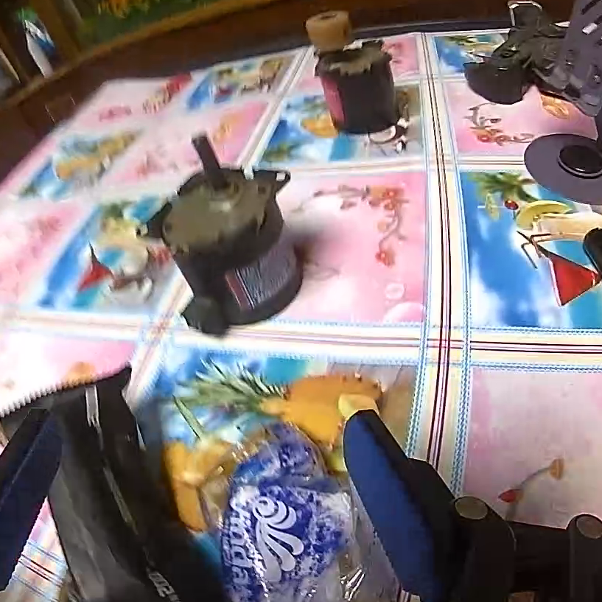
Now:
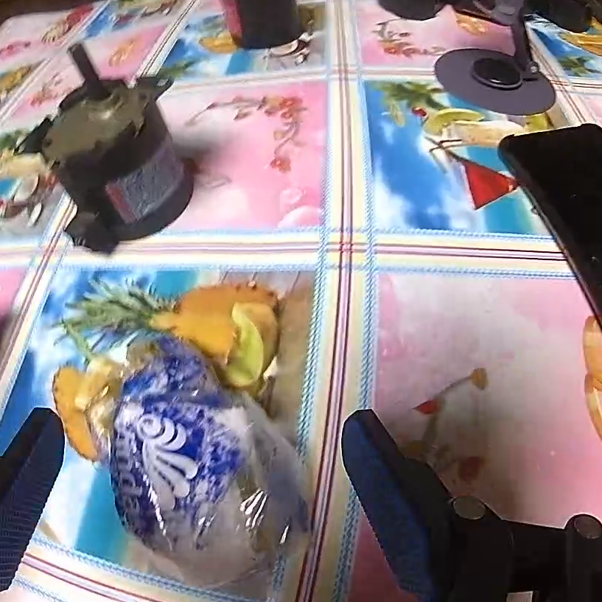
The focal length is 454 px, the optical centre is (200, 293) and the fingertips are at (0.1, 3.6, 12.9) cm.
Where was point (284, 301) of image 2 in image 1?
[387, 393]
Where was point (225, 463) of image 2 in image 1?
[329, 543]
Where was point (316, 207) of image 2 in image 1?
[418, 303]
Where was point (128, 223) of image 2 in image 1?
[243, 311]
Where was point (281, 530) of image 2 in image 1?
out of view
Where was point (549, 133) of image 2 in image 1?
out of view
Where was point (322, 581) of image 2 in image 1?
out of view
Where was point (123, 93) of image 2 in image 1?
[242, 184]
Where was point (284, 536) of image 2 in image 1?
out of view
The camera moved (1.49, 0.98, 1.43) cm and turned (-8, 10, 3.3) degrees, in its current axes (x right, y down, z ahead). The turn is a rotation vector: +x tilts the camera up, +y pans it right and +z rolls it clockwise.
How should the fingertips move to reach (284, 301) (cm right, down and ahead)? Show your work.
Same point in image 1: (387, 393)
Lens distortion: too large to triangulate
Estimated depth ≈ 17.5 cm
Right of the camera = (x - centre x) · depth / focal length = (284 - 200) · 17.5 / 454 = 3.2 cm
Down from the camera = (y - centre y) · depth / focal length = (301 - 293) · 17.5 / 454 = 0.3 cm
Offset = (right, down, depth) - fingertips = (3.2, 0.3, 17.5) - (0.1, 3.6, 12.9) = (3.1, -3.3, 4.6) cm
Between the fingers? no
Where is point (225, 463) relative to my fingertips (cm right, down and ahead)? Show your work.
Same point in image 1: (329, 543)
Lens distortion: too large to triangulate
Estimated depth ≈ 11.0 cm
Right of the camera ≈ 0.6 cm
Down from the camera ≈ 4.4 cm
Offset = (right, down, depth) - fingertips = (0.6, 4.4, 11.0) - (0.1, 3.6, 12.9) = (0.5, 0.8, -1.9) cm
Between the fingers? yes
